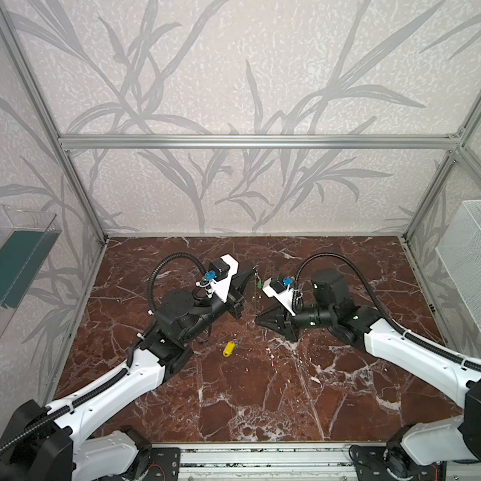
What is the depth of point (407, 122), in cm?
95.3
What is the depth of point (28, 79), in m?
0.81
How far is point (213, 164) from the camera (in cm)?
105.0
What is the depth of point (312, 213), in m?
1.22
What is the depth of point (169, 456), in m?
0.76
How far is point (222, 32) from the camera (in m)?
0.78
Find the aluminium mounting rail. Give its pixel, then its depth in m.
(228, 466), 0.769 m
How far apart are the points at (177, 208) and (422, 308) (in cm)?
90.2
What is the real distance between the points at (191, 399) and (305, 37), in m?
0.96
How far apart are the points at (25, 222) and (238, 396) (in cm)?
75.0
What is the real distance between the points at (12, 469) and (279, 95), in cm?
95.5
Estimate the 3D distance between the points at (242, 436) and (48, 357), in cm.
61.1
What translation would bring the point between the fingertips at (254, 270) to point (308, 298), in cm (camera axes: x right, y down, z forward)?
11.7, 6.1, 0.0
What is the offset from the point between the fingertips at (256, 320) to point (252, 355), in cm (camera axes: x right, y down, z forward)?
-0.4, 13.2, 16.4
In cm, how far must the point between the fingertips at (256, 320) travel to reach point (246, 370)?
21.6
